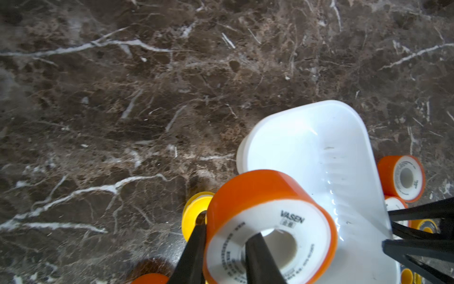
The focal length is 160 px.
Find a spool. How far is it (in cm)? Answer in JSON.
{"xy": [262, 202], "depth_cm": 7.3}
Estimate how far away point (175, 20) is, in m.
0.217
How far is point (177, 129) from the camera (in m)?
0.210
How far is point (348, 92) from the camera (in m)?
0.273
